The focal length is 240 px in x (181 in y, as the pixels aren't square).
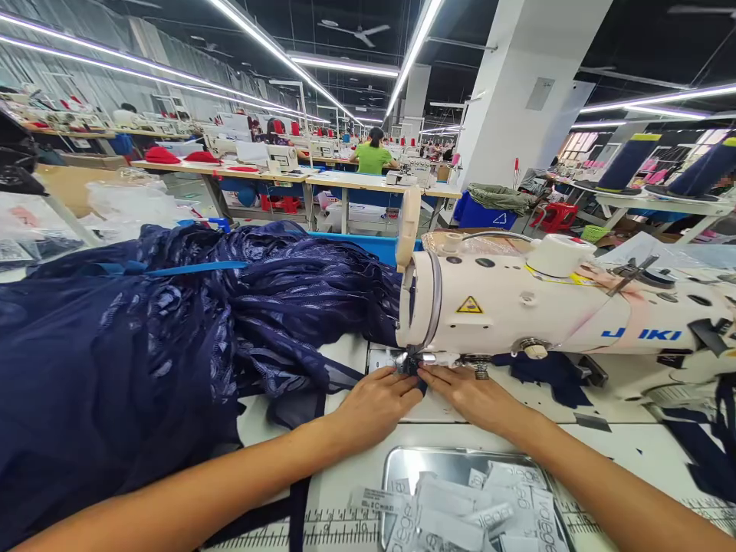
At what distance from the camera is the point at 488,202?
6.998 ft

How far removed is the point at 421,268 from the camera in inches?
7.59

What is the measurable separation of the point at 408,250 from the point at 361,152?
2956mm

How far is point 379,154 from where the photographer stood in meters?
2.566

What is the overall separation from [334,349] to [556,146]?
119.71 inches

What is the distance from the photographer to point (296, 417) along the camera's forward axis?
28.5cm

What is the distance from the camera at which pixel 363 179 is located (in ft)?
5.987

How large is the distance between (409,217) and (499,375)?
0.331m

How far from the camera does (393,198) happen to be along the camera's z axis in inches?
80.45

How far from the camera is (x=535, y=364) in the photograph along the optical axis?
0.324 m

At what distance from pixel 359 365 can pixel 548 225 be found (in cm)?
447.1

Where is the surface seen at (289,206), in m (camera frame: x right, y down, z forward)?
(-0.981, -1.175, 3.249)

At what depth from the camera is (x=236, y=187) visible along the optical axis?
76.13 inches

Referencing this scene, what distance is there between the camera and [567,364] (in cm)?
32.0

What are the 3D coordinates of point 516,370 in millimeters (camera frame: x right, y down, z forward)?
(220, 187, 337)

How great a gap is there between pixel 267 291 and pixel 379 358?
0.688ft

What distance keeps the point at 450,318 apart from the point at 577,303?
0.344ft

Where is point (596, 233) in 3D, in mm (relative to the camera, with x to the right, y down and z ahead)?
(3597, -892, 3428)

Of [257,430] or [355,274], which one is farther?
[355,274]
